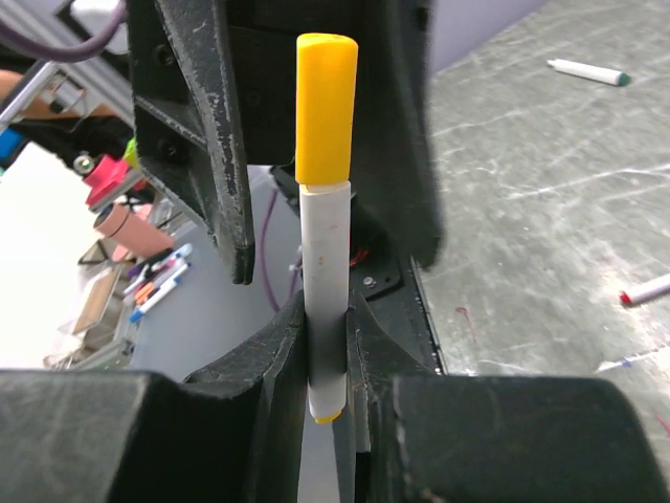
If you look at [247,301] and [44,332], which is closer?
[247,301]

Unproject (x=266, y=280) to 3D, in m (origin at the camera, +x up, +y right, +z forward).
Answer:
(-0.044, -0.109, 0.588)

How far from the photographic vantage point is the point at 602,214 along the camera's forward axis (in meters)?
0.368

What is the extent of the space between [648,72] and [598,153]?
0.112 metres

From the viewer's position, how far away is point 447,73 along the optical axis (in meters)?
0.630

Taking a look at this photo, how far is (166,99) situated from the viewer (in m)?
0.137

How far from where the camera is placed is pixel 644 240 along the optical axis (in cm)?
33.5

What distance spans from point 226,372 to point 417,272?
38.7 cm

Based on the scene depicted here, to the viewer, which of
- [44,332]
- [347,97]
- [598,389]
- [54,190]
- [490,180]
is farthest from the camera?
[54,190]

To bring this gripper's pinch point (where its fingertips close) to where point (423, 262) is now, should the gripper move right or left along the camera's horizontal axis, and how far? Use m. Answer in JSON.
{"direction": "right", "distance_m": 0.029}

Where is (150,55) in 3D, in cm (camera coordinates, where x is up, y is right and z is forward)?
(6.2, -6.1, 13.0)

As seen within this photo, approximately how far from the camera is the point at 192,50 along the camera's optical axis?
102mm

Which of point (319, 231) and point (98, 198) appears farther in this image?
point (98, 198)

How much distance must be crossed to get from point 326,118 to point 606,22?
0.585m

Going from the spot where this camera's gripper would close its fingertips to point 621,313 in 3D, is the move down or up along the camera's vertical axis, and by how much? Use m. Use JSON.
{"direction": "down", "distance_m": 0.032}

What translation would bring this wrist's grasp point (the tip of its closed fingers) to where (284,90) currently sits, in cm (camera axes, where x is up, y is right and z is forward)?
(7.9, -1.7, 0.6)

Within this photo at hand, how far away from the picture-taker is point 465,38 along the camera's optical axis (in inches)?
25.21

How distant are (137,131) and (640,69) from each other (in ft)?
1.663

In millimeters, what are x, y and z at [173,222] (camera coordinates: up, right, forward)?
(59, -373, 901)

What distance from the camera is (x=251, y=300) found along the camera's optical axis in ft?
1.921

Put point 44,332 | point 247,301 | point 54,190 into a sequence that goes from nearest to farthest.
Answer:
1. point 247,301
2. point 44,332
3. point 54,190

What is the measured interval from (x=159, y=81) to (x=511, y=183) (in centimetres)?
39.6

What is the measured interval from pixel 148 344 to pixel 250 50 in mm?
651

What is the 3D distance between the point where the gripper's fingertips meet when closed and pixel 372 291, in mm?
313

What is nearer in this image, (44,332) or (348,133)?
(348,133)

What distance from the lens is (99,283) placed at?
6.917 feet

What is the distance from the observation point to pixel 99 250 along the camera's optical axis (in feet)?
7.687
